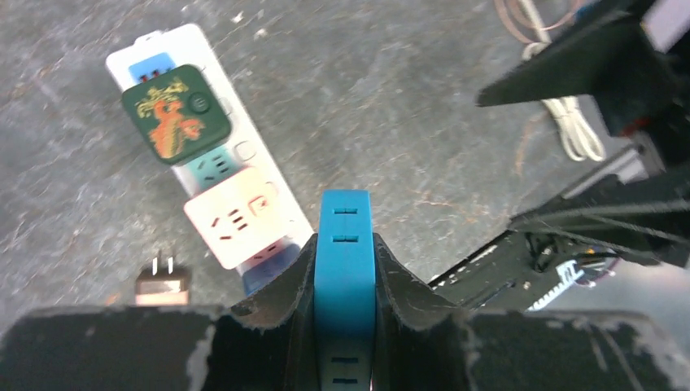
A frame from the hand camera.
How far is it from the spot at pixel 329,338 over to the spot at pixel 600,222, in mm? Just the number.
165
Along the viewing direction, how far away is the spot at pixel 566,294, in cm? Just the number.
52.2
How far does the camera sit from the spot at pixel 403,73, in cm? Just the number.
40.2
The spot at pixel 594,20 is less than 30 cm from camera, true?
Yes
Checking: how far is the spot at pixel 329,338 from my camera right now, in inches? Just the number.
4.0
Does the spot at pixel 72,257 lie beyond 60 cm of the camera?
No
